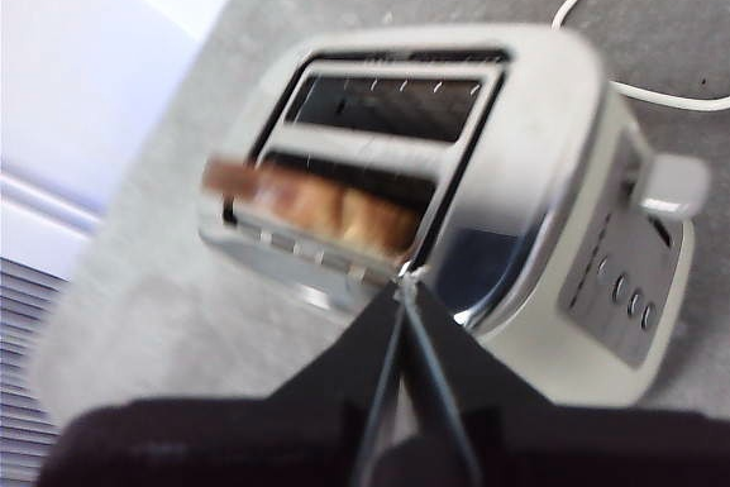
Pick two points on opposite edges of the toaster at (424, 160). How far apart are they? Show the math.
True size ≈ 29.1 cm
Edges: (253, 92), (689, 267)
Size in the image = sqrt((689 - 253)^2 + (267 - 92)^2) = 470 px
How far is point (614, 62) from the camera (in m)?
0.456
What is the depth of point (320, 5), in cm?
78.5
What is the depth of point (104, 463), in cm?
5.3
